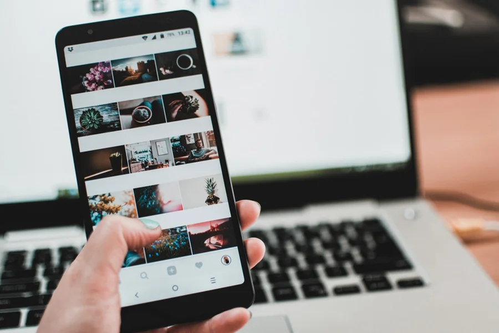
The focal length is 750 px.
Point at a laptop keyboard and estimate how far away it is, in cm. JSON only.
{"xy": [329, 261], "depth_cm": 48.5}
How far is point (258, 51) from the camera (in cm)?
52.6
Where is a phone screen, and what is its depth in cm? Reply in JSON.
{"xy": [155, 159], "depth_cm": 42.8}
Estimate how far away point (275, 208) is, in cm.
54.4
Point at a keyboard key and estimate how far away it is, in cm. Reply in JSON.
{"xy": [381, 266], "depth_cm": 47.4}
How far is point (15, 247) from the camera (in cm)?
50.2
